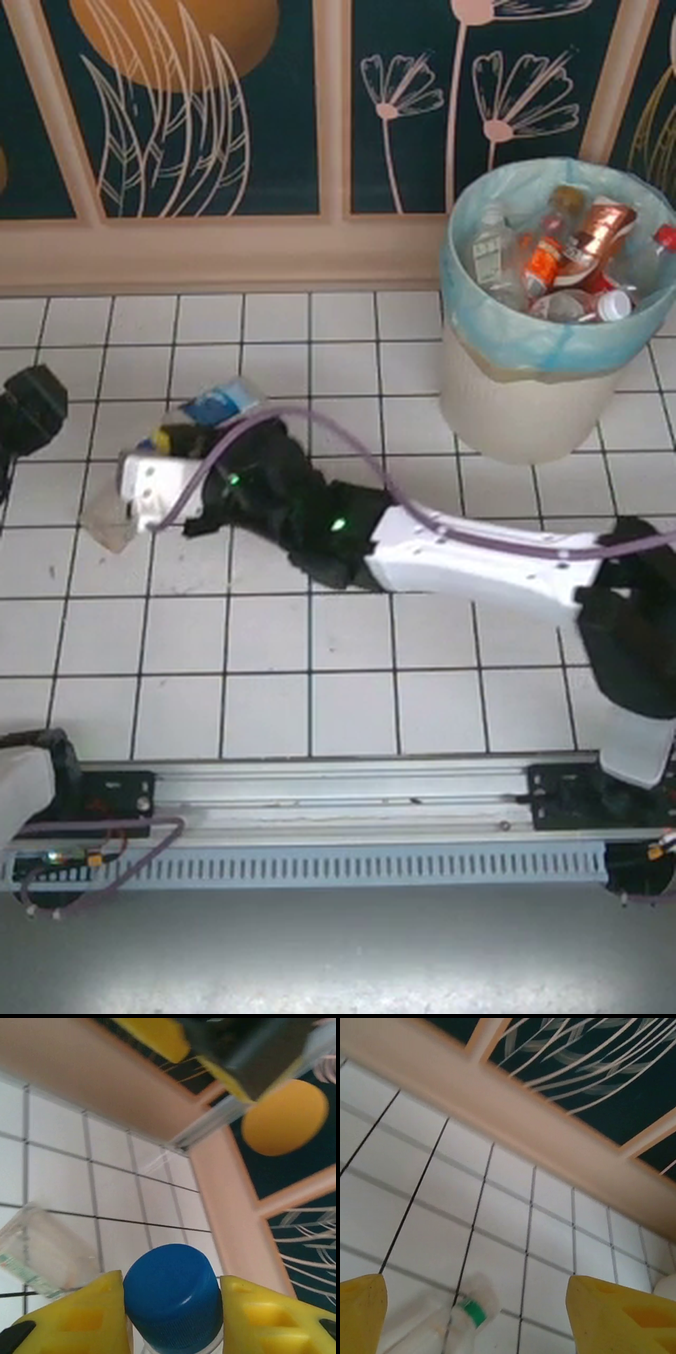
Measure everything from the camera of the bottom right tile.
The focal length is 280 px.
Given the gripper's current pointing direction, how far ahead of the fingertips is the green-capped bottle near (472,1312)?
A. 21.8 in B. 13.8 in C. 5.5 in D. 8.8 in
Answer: C
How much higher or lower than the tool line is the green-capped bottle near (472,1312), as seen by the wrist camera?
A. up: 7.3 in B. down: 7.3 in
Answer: B
